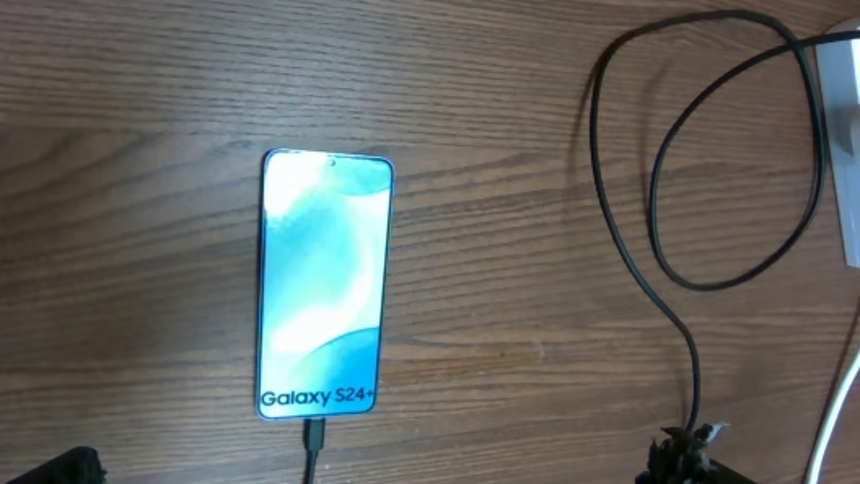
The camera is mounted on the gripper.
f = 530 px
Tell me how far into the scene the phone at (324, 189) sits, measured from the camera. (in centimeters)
29.9 centimetres
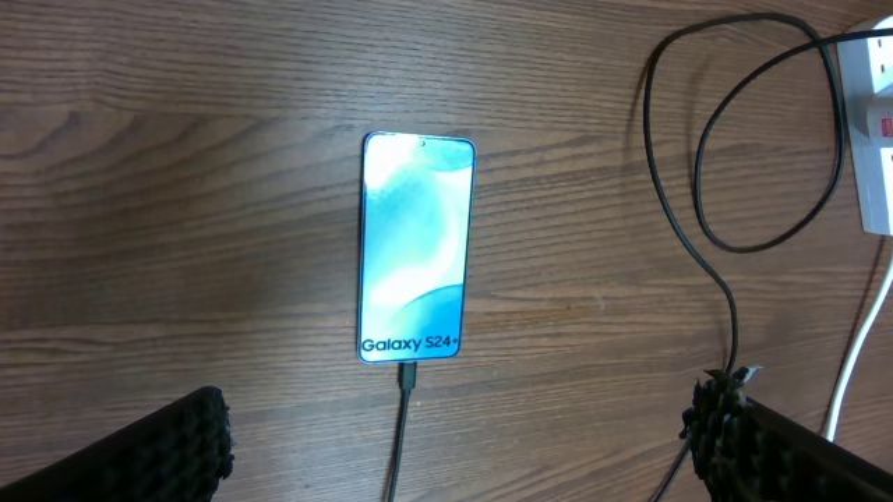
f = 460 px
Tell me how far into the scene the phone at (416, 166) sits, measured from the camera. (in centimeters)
29.9 centimetres
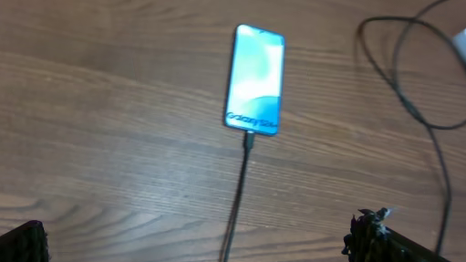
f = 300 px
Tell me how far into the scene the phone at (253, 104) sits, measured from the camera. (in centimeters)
39.9 centimetres
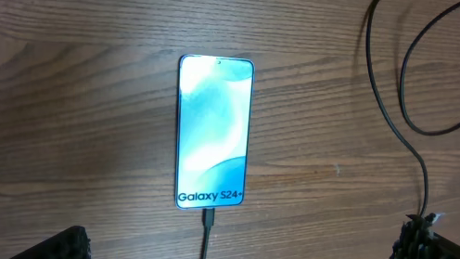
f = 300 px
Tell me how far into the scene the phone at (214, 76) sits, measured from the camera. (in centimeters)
29.8 centimetres
